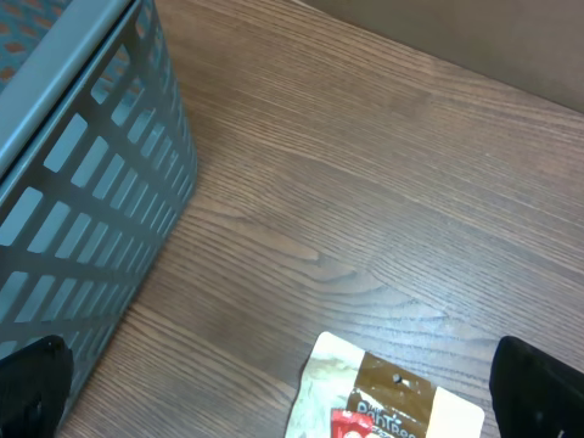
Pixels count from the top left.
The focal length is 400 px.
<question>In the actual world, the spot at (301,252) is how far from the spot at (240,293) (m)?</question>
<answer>0.071 metres</answer>
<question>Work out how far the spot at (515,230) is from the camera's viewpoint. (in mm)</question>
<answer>397 millimetres</answer>
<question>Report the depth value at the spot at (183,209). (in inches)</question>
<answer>15.2 inches</answer>
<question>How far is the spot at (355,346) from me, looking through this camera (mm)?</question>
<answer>369 millimetres</answer>
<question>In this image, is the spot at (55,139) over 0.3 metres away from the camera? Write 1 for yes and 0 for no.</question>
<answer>0</answer>
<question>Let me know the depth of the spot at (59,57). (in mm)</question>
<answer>143 millimetres</answer>
